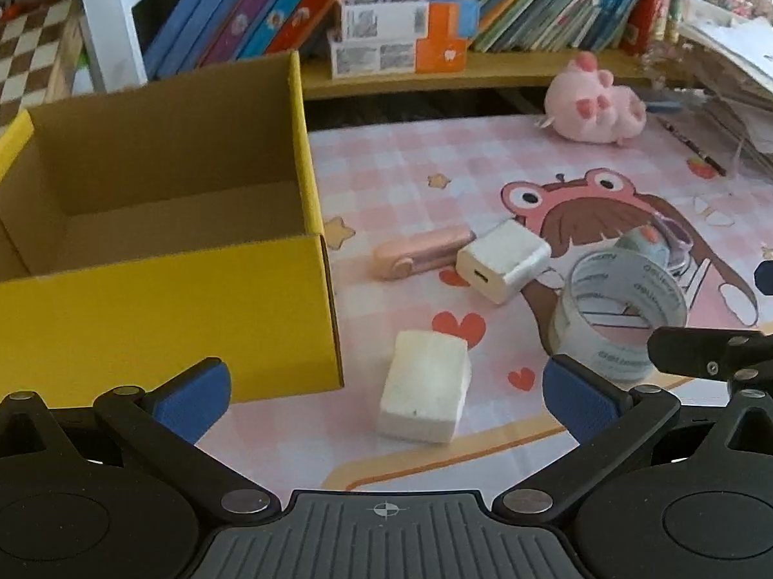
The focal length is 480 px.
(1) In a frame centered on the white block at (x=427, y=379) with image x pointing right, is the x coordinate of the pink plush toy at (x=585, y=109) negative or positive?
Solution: positive
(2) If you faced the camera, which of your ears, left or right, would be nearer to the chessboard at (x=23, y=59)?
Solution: right
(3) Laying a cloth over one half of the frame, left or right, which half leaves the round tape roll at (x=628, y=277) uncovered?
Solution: left
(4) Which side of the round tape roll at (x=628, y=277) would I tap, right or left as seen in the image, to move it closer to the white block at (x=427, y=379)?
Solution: right
